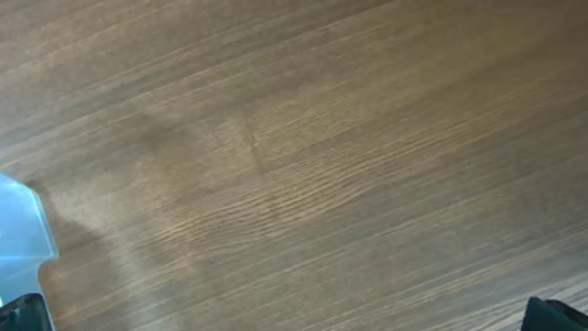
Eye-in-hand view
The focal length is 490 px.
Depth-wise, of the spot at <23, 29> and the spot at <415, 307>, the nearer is the spot at <415, 307>.
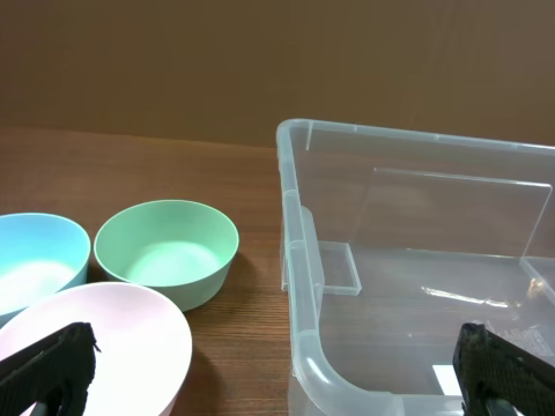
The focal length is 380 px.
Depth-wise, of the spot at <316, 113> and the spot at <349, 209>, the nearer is the spot at <349, 209>.
